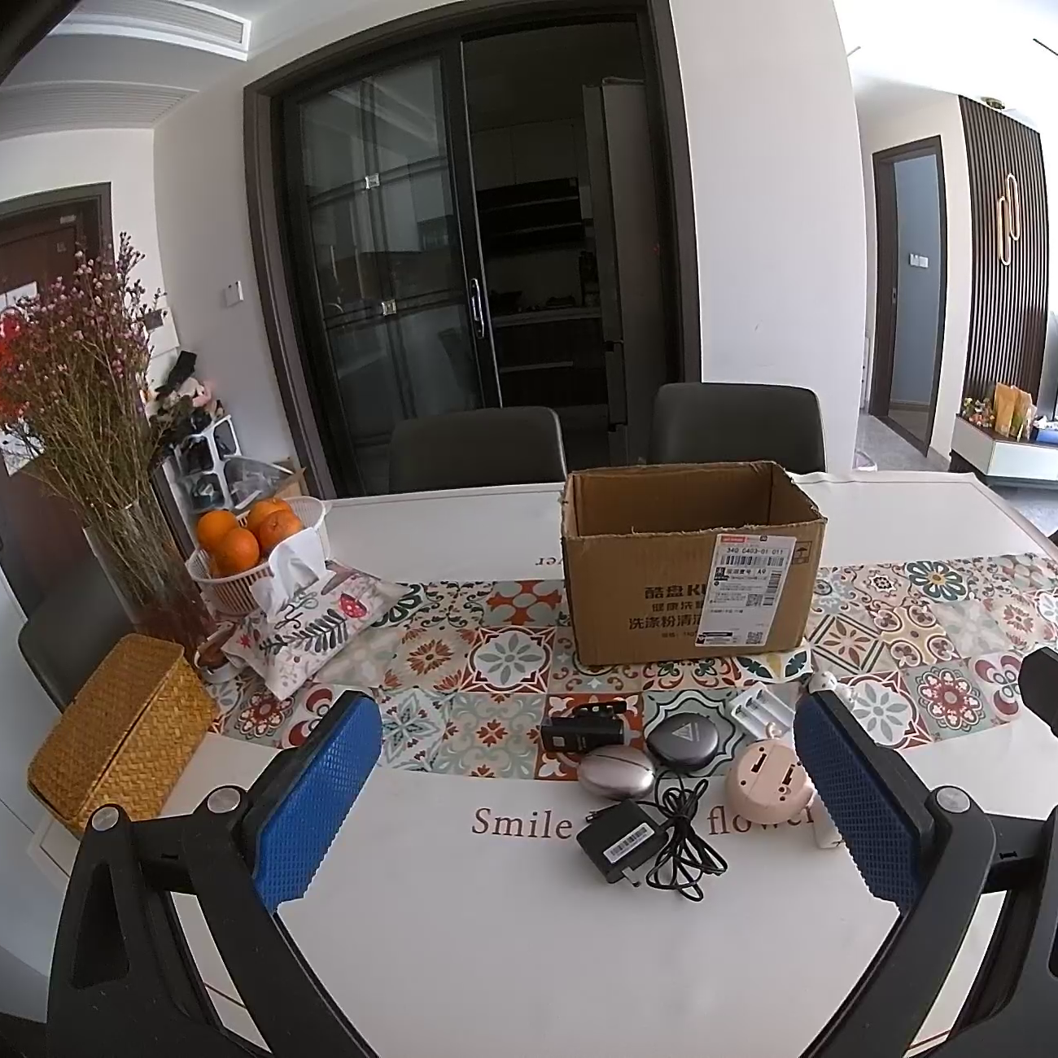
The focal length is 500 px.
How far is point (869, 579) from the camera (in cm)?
58.4
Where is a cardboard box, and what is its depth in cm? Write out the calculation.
Location: (690, 560)
Opposite edges: (565, 570), (821, 550)
Apparent size = sqrt((821 - 565)**2 + (570 - 550)**2) = 257 px
Actual size ~ 23.6 cm
Depth = focal length * actual size / apparent size = 500 * 23.6 / 257 = 45.9 cm
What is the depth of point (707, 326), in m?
1.486
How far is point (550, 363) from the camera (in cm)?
345.3
